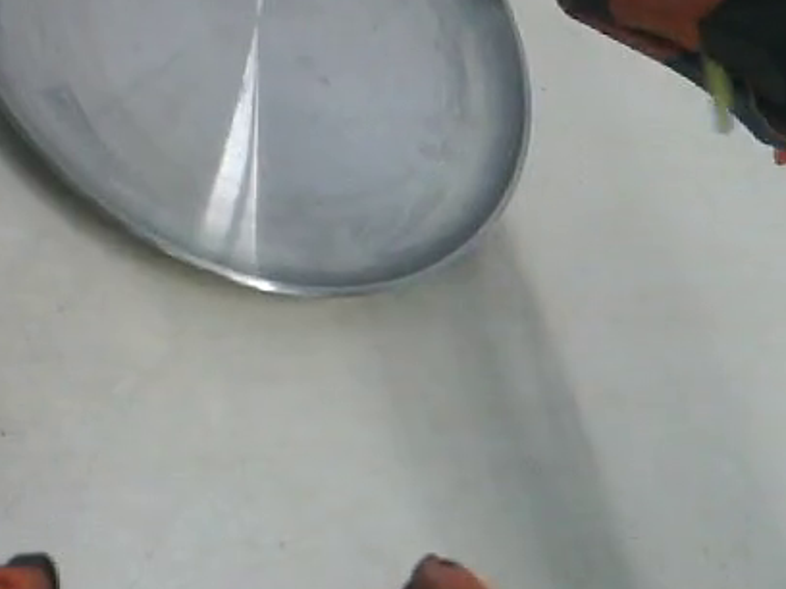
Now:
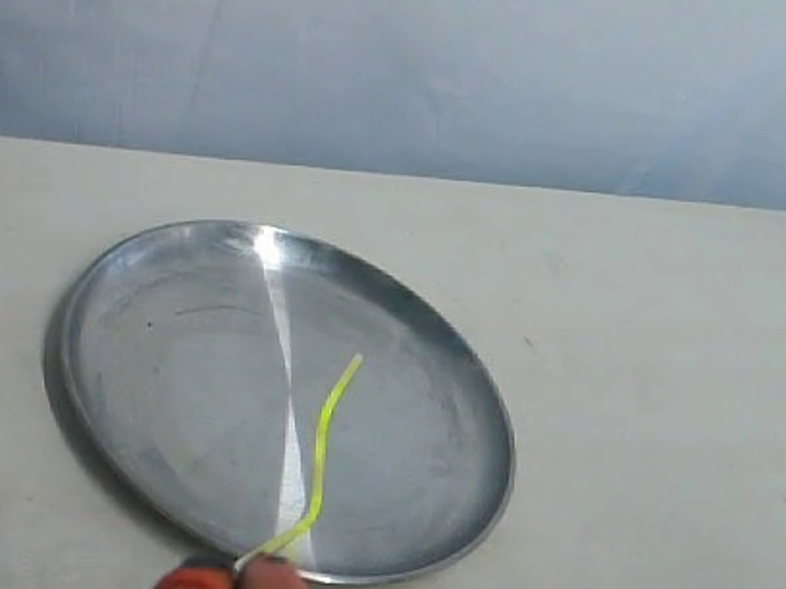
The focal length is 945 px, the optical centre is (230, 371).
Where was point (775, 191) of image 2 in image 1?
out of view
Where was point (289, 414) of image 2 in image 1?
[252, 54]
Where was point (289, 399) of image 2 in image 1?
[255, 32]
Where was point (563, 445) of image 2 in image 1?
[583, 127]
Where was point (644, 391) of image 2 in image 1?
hidden
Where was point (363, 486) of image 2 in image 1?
[333, 163]
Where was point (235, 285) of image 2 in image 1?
out of view
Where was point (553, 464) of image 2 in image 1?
[567, 152]
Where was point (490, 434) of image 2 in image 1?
[501, 106]
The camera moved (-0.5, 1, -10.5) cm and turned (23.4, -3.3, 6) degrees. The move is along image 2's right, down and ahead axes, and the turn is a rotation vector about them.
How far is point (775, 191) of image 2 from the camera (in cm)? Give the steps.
Same point in image 1: out of view, so can't triangulate
Depth ≈ 102.5 cm
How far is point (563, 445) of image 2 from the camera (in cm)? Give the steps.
Same point in image 1: (583, 127)
Lens distortion: small
With the camera's turn undone = (583, 127) rotated by (-23.4, 3.3, -6) degrees = (629, 479)
Shift in x = 629 − 563 = 66 px
Pixels from centre = 629 − 230 = 399 px
Depth = (focal length × move right − pixels from centre × move ahead) / shift = (945 × (-0.5) − 399 × (-10.5)) / 66 = (-472.5 − (-4189.5)) / 66 = 3717 / 66 = 56.3 cm
